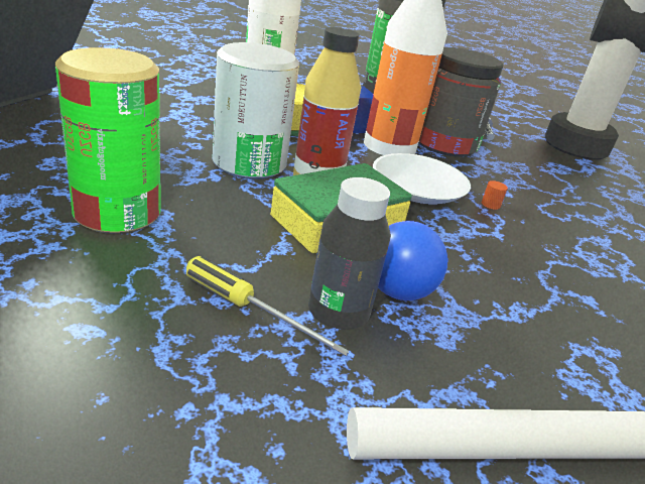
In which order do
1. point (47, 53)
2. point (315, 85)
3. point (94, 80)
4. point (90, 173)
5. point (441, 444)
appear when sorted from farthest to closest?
point (47, 53) > point (315, 85) > point (90, 173) > point (94, 80) > point (441, 444)

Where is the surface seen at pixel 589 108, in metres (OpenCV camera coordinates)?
(0.341, -0.171, 0.693)

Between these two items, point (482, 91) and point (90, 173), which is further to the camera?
point (482, 91)

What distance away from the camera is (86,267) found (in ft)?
1.220

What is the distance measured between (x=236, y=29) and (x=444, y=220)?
68.4 centimetres

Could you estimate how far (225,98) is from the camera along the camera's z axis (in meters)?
0.480

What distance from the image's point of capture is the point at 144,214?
41.1 cm

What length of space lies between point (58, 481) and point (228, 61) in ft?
1.127

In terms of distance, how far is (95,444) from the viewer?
0.263 metres

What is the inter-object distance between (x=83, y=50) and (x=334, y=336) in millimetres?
261

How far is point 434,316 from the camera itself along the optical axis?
0.386 m

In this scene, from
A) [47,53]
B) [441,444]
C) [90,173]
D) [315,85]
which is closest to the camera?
[441,444]

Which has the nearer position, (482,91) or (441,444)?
(441,444)

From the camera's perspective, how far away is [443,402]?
1.046 feet

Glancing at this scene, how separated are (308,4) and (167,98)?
81.2cm

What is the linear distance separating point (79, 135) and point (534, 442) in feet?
1.100

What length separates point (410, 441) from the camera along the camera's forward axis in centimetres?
26.8

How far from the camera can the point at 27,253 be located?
375 millimetres

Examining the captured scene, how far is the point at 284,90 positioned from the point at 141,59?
137 mm

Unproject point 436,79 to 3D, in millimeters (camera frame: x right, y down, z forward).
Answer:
(129, -184, 611)

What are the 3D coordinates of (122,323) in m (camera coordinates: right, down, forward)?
(-0.123, 0.050, 0.333)

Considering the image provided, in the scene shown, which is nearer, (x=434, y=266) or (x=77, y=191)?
(x=434, y=266)

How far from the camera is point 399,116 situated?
23.23 inches
